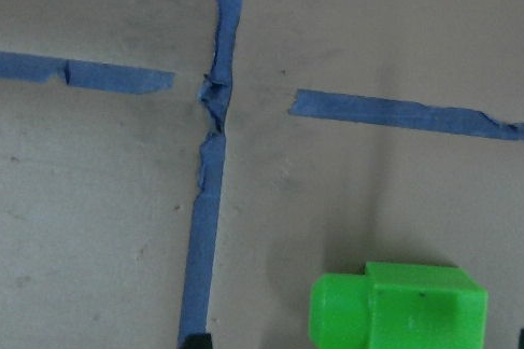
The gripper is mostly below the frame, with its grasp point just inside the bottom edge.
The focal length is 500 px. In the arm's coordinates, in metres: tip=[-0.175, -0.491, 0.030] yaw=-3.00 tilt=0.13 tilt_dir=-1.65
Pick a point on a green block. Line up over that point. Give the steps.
Green block: at (410, 346)
Going straight down, the gripper lands at: (362, 340)
Offset right in the picture ≈ 0.015 m
Offset up in the picture ≈ -0.002 m
Picture right, in the arm's axes = (cos(yaw), sin(yaw)) = (cos(-3.00), sin(-3.00)) = (-0.990, -0.141)
Picture up, in the arm's axes = (-sin(yaw), cos(yaw)) = (0.141, -0.990)
Move = offset right * picture right + offset up * picture up = 0.015 * (-0.990, -0.141) + (-0.002) * (0.141, -0.990) = (-0.015, 0.000) m
Goal = tip + move = (-0.175, -0.491) + (-0.015, 0.000) = (-0.190, -0.491) m
Distance to move = sqrt((-0.015)^2 + 0.000^2) = 0.015 m
Lined up to begin with (within 0.02 m)? 0.015 < 0.02, so yes
